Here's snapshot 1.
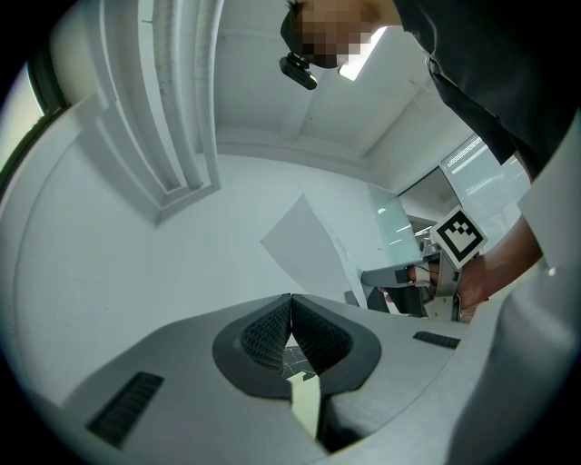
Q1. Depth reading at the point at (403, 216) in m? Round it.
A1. 1.8

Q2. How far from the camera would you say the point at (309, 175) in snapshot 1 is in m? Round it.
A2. 1.4

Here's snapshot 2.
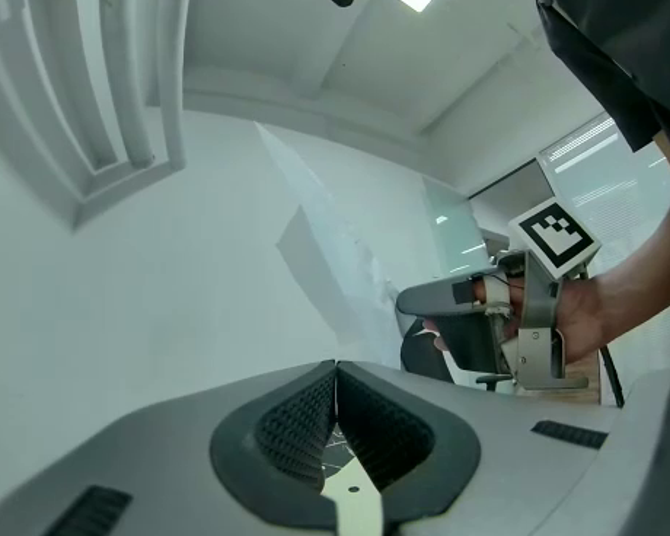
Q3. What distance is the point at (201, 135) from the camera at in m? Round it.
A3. 1.1

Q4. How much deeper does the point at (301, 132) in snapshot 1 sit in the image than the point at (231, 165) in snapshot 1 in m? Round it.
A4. 0.7

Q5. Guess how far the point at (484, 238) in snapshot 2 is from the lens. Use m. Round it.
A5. 2.3

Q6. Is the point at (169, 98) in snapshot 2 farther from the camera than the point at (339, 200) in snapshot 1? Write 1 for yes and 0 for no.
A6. 0

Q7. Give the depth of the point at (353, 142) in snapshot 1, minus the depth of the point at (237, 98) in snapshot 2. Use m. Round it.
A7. 0.9

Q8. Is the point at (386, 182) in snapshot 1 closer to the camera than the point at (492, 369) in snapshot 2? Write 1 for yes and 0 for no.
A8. 0

